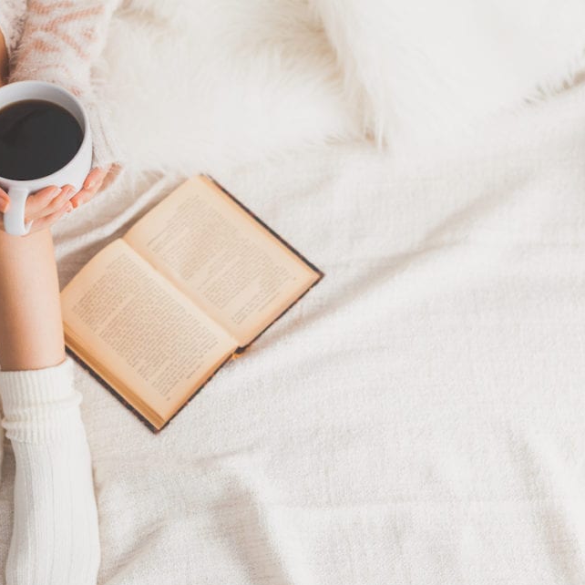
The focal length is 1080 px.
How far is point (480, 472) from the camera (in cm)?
109.6
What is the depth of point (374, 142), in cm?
122.7
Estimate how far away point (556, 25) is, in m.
1.162
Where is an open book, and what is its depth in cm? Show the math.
Position in the image: (179, 297)
Edge pixels: (91, 372), (265, 226)
Apparent size = sqrt((265 - 91)^2 + (372 - 226)^2) = 227 px
Physical size ≈ 24.6 cm
Distance from the camera = focal length * physical size / apparent size = 1080 * 24.6 / 227 = 117.0 cm
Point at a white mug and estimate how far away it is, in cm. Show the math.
Position in the image: (32, 185)
Edge pixels: (27, 80), (27, 231)
Apparent size = 231 - 80 = 151 px
Physical size ≈ 12.5 cm
Distance from the camera = focal length * physical size / apparent size = 1080 * 12.5 / 151 = 89.4 cm
